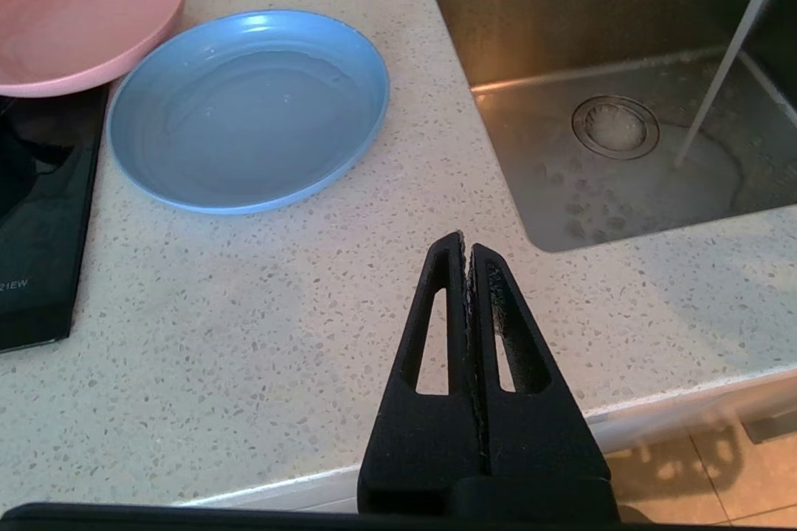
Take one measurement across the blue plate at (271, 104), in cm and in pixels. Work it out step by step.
True span ≈ 20.5 cm
Endpoints: (114, 159), (385, 65)
Span in pixels = sqrt((385 - 114)^2 + (159 - 65)^2) = 287 px
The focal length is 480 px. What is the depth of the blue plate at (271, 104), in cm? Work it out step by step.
Depth = focal length * true span / span in pixels = 480 * 20.5 / 287 = 34.3 cm
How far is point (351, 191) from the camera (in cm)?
34.1
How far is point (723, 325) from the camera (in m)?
0.283
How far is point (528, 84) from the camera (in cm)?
70.3
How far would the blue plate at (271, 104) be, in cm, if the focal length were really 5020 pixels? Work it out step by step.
Depth = focal length * true span / span in pixels = 5020 * 20.5 / 287 = 358.6 cm
